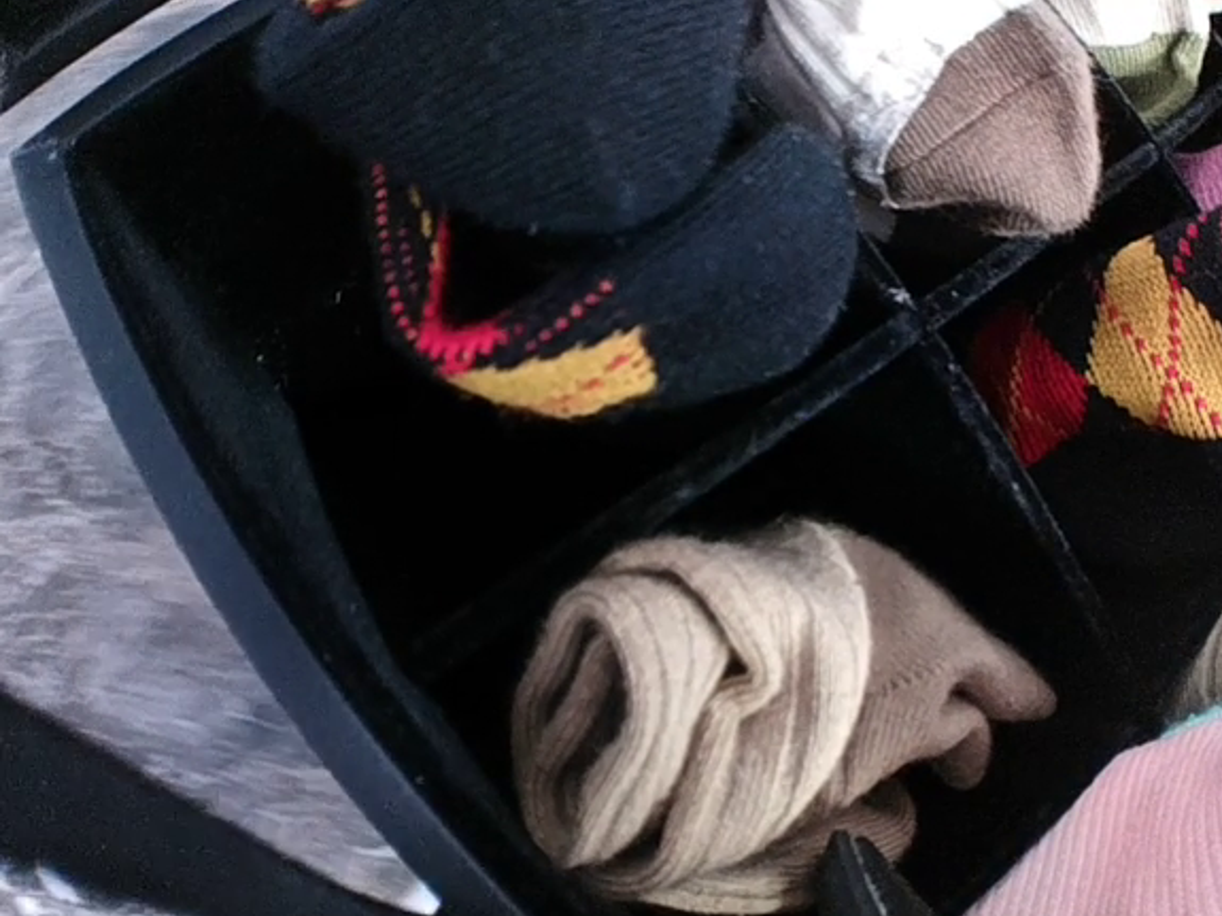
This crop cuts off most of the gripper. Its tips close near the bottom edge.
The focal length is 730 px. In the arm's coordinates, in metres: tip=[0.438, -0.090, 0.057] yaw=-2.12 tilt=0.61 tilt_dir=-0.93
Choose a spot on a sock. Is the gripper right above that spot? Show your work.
Sock: at (725, 700)
Where the gripper would land: (679, 879)
Error right in the image ≈ 0.001 m
Error up in the image ≈ 0.029 m
Image right, in the arm's axes = (cos(yaw), sin(yaw)) = (cos(-2.12), sin(-2.12)) = (-0.522, -0.853)
Image up, in the arm's axes = (-sin(yaw), cos(yaw)) = (0.853, -0.522)
Move = error right × image right + error up × image up = 0.001 × (-0.522, -0.853) + 0.029 × (0.853, -0.522) = (0.024, -0.016) m
Target = tip + move = (0.438, -0.090) + (0.024, -0.016) = (0.462, -0.106) m
Distance to move = √(0.024² + (-0.016)²) = 0.029 m
Lined up (within 0.02 m)? 0.029 ≥ 0.02, so no
